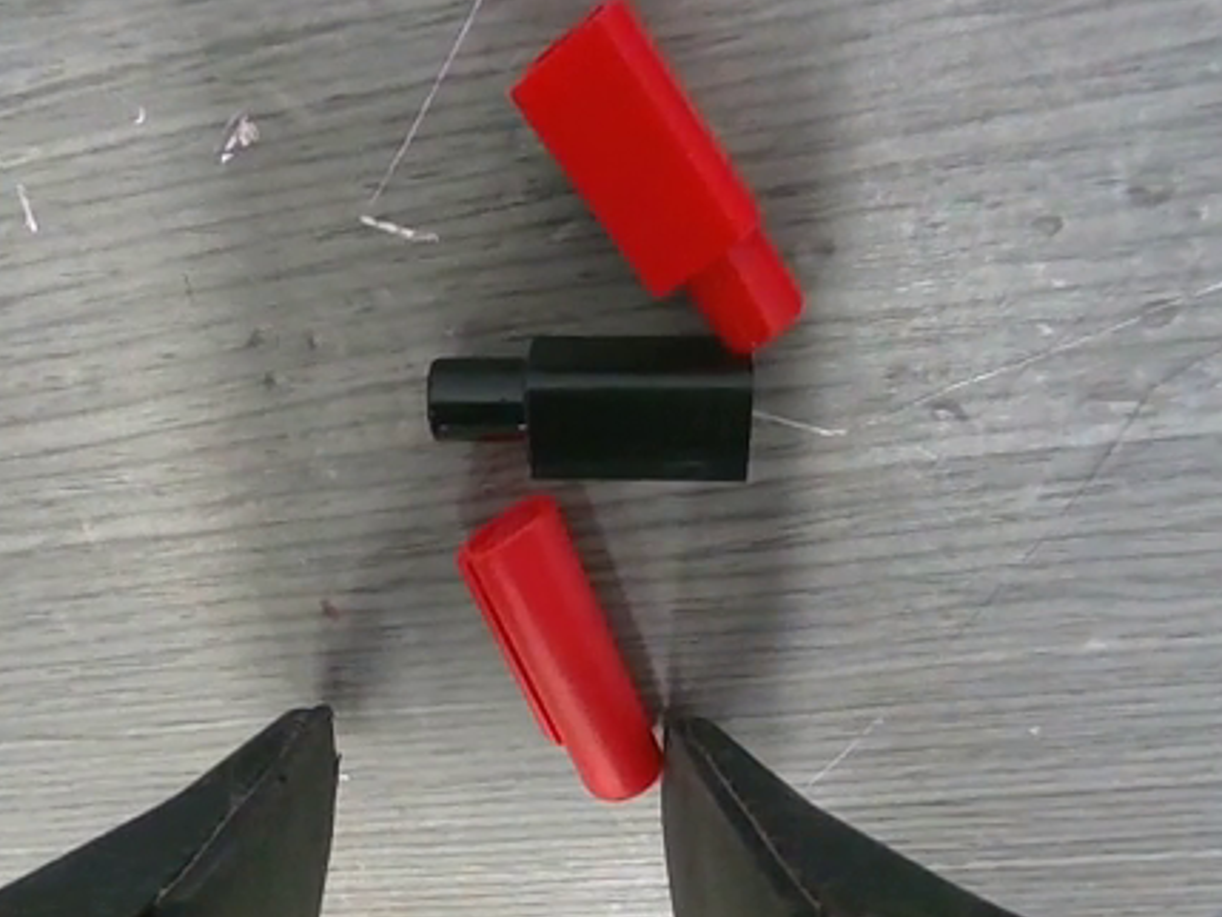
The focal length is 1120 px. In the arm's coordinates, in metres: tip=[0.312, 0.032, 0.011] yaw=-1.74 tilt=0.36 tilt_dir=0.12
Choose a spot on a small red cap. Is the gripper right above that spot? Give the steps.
Small red cap: pixel (565, 650)
Spot straight below the gripper: (497, 720)
Offset right in the image ≈ 0.009 m
Offset up in the image ≈ 0.018 m
Image right, in the arm's axes = (cos(yaw), sin(yaw)) = (cos(-1.74), sin(-1.74)) = (-0.168, -0.986)
Image up, in the arm's axes = (-sin(yaw), cos(yaw)) = (0.986, -0.168)
Move = offset right * image right + offset up * image up = 0.009 * (-0.168, -0.986) + 0.018 * (0.986, -0.168) = (0.016, -0.012) m
Target = tip + move = (0.312, 0.032) + (0.016, -0.012) = (0.328, 0.020) m
Distance to move = sqrt(0.016^2 + (-0.012)^2) = 0.02000 m
Lined up (within 0.02 m)? 0.02000 >= 0.02, so no
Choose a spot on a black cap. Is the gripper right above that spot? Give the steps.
Black cap: pixel (602, 414)
Spot straight below the gripper: (497, 720)
Offset right in the image ≈ 0.013 m
Offset up in the image ≈ 0.050 m
Image right, in the arm's axes = (cos(yaw), sin(yaw)) = (cos(-1.74), sin(-1.74)) = (-0.168, -0.986)
Image up, in the arm's axes = (-sin(yaw), cos(yaw)) = (0.986, -0.168)
Move = offset right * image right + offset up * image up = 0.013 * (-0.168, -0.986) + 0.050 * (0.986, -0.168) = (0.047, -0.021) m
Target = tip + move = (0.312, 0.032) + (0.047, -0.021) = (0.359, 0.011) m
Distance to move = sqrt(0.047^2 + (-0.021)^2) = 0.051 m
Lined up (within 0.02 m)? 0.051 >= 0.02, so no
